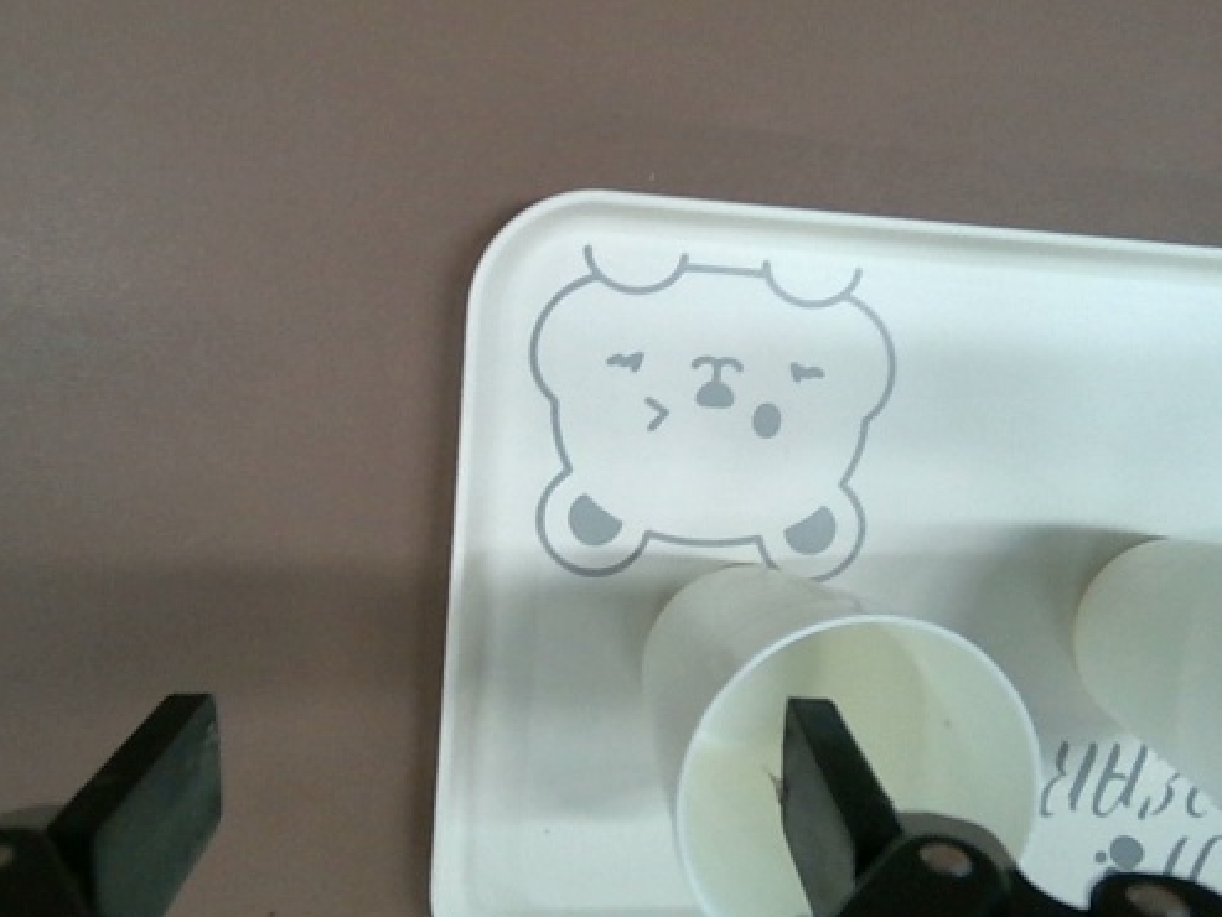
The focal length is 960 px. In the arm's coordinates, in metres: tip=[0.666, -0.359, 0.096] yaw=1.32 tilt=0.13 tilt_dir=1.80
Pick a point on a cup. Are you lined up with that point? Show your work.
Cup: pixel (754, 638)
Where the gripper would land: (482, 605)
Error right in the image ~ 0.055 m
Error up in the image ~ 0.007 m, after correcting for the viewing angle (in raw pixels, the point is below the landing spot)
Image right, in the arm's axes = (cos(yaw), sin(yaw)) = (cos(1.32), sin(1.32)) = (0.248, 0.969)
Image up, in the arm's axes = (-sin(yaw), cos(yaw)) = (-0.969, 0.248)
Move = error right * image right + error up * image up = 0.055 * (0.248, 0.969) + 0.007 * (-0.969, 0.248) = (0.007, 0.055) m
Target = tip + move = (0.666, -0.359) + (0.007, 0.055) = (0.673, -0.304) m
Distance to move = sqrt(0.007**2 + 0.055**2) = 0.055 m
Lined up (within 0.02 m)? 0.055 >= 0.02, so no
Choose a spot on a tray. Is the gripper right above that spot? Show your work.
Tray: pixel (935, 420)
Where the gripper would land: (482, 605)
Error right in the image ~ 0.130 m
Error up in the image ~ 0.047 m
Image right, in the arm's axes = (cos(yaw), sin(yaw)) = (cos(1.32), sin(1.32)) = (0.248, 0.969)
Image up, in the arm's axes = (-sin(yaw), cos(yaw)) = (-0.969, 0.248)
Move = error right * image right + error up * image up = 0.130 * (0.248, 0.969) + 0.047 * (-0.969, 0.248) = (-0.013, 0.138) m
Target = tip + move = (0.666, -0.359) + (-0.013, 0.138) = (0.653, -0.221) m
Distance to move = sqrt((-0.013)**2 + 0.138**2) = 0.139 m
Lined up (within 0.02 m)? 0.139 >= 0.02, so no
